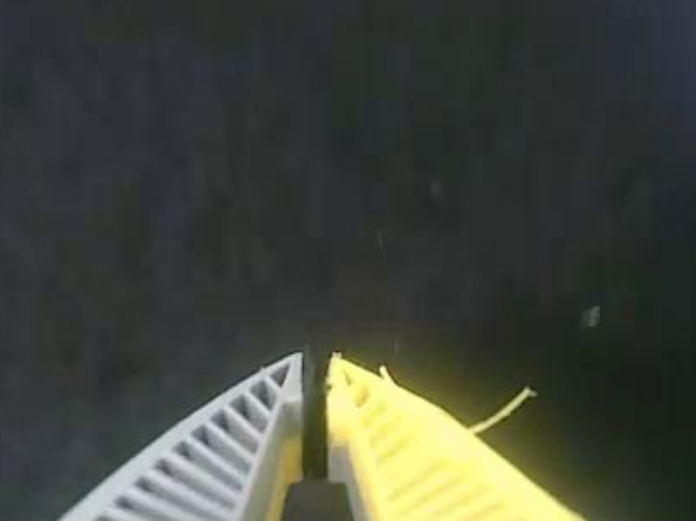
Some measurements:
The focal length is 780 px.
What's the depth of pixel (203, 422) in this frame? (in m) 0.110
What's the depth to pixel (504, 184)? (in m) 0.187
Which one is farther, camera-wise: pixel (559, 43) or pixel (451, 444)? pixel (559, 43)
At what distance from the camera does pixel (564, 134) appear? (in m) 0.189
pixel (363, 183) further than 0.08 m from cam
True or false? True.
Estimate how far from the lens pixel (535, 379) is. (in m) 0.176
